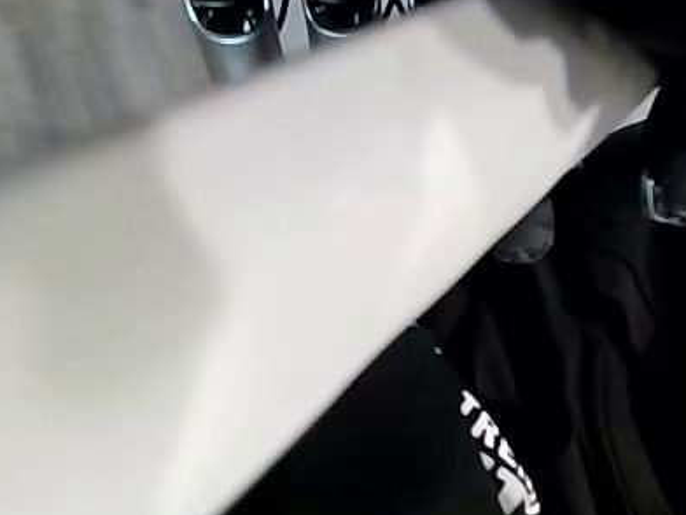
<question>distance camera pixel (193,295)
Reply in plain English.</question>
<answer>Pixel (193,295) is at a depth of 0.050 metres.</answer>
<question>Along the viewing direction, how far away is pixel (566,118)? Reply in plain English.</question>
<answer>In camera coordinates, pixel (566,118) has a depth of 0.068 metres.</answer>
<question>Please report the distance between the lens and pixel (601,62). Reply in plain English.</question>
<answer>From the lens, pixel (601,62) is about 0.067 metres away.</answer>
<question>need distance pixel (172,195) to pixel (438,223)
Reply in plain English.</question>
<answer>Pixel (438,223) lies at a distance from pixel (172,195) of about 0.027 metres.</answer>
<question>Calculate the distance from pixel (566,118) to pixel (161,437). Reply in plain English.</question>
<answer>Between pixel (566,118) and pixel (161,437), the distance is 0.058 metres.</answer>
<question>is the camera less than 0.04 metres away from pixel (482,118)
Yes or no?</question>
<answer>No</answer>
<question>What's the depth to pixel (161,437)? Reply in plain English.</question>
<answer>The depth of pixel (161,437) is 0.049 metres.</answer>
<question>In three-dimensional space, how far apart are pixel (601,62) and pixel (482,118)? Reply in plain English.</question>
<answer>Measured point to point, pixel (601,62) and pixel (482,118) are 0.020 metres apart.</answer>
